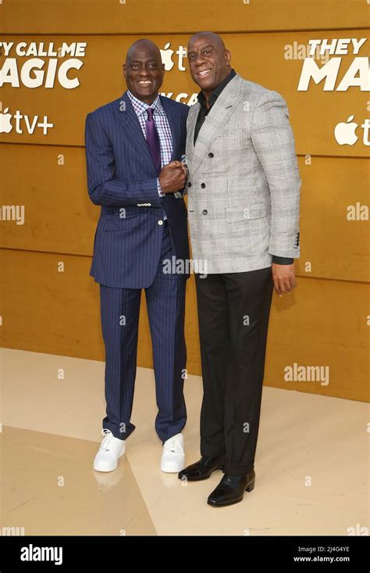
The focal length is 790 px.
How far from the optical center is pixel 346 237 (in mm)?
3609

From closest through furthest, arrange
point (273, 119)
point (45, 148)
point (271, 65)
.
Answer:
point (273, 119) → point (271, 65) → point (45, 148)

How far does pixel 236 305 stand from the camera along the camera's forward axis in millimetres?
2666

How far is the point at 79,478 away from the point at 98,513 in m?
0.28

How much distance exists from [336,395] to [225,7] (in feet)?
6.25

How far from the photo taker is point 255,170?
2592 millimetres

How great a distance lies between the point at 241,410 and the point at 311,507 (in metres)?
0.41

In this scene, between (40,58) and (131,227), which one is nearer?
(131,227)

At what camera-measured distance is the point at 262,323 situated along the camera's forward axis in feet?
8.84

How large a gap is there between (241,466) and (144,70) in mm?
1419

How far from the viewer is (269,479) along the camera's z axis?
292cm

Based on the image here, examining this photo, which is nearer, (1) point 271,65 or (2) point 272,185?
(2) point 272,185

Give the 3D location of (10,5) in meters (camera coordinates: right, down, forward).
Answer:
(-0.94, -1.50, 4.25)

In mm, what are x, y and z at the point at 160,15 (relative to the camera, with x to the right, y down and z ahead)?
(-120, -1321, 3859)

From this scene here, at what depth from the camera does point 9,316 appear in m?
4.58

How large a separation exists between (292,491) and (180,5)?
7.66 feet

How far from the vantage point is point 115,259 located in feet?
9.53

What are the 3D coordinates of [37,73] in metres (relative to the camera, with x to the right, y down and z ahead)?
(-0.79, -1.13, 4.22)

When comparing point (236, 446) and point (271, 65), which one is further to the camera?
point (271, 65)

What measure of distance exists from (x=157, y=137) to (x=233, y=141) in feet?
1.34

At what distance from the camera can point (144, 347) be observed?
4227mm

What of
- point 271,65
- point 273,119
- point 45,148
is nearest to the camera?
point 273,119

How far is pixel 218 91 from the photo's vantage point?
8.53 feet
